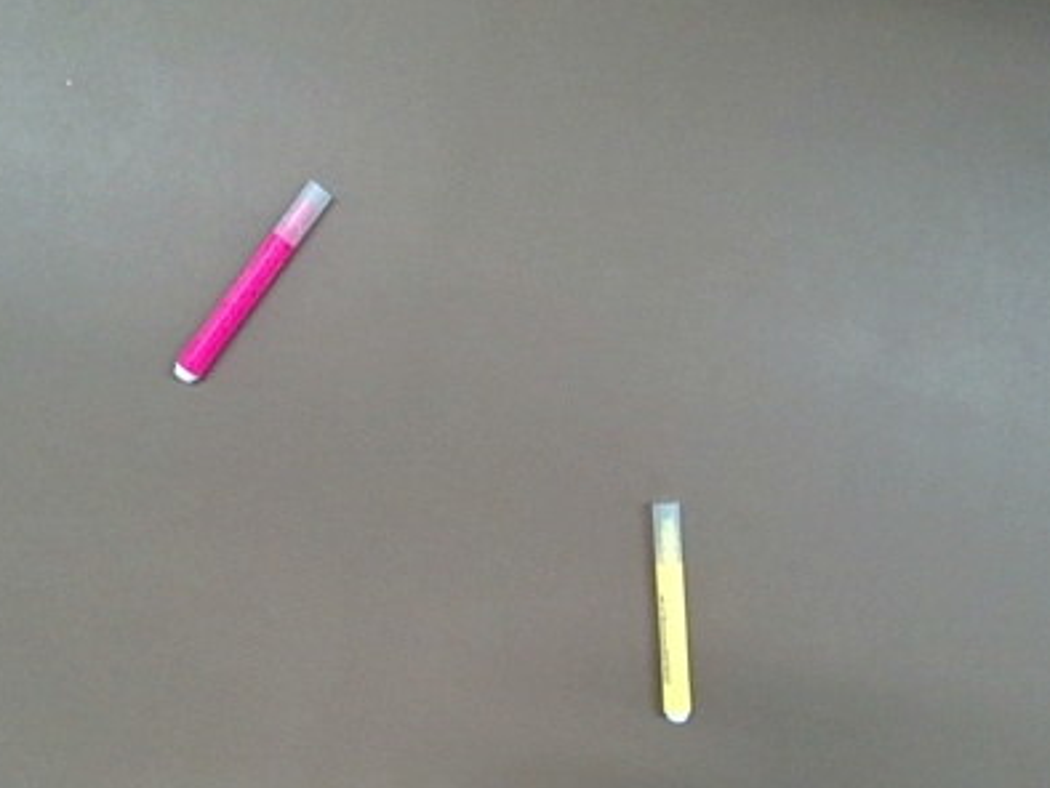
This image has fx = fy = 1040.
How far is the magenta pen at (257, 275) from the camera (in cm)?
58.4
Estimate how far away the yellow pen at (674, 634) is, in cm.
63.0
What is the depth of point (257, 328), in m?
0.592
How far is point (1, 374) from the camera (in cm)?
59.5
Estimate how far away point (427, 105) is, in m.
0.575
